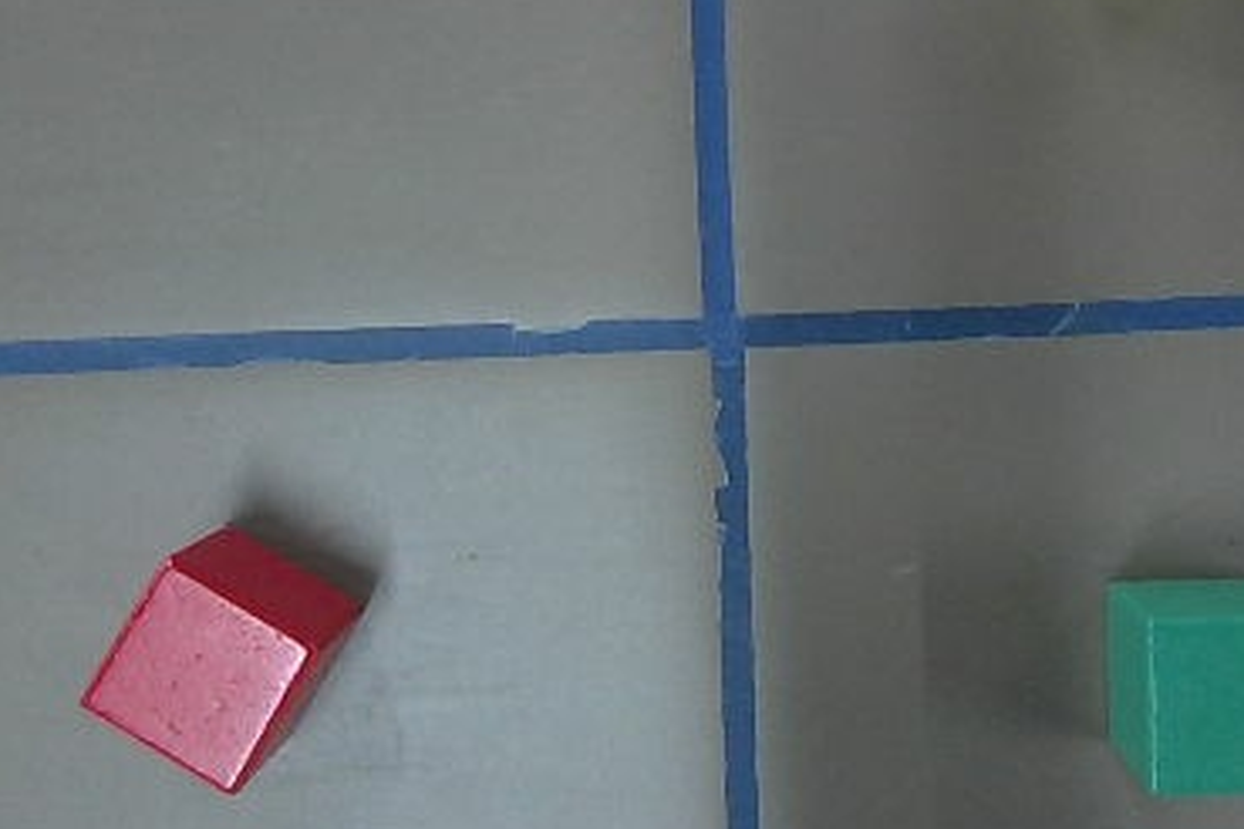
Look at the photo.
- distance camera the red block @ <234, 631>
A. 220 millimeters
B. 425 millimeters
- B
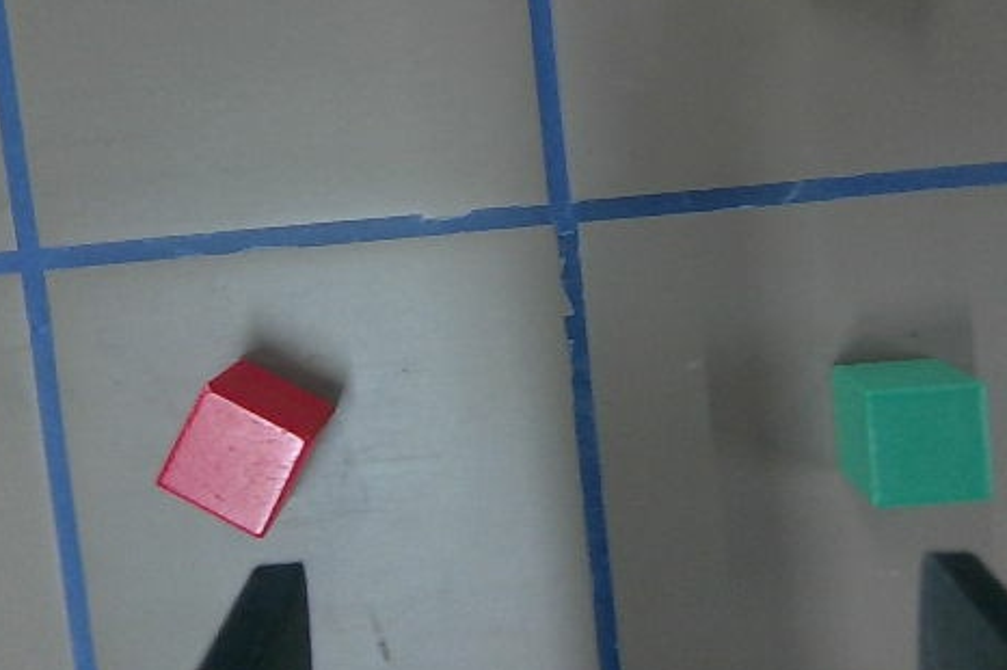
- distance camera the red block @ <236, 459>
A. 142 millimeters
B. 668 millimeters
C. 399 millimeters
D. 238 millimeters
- C
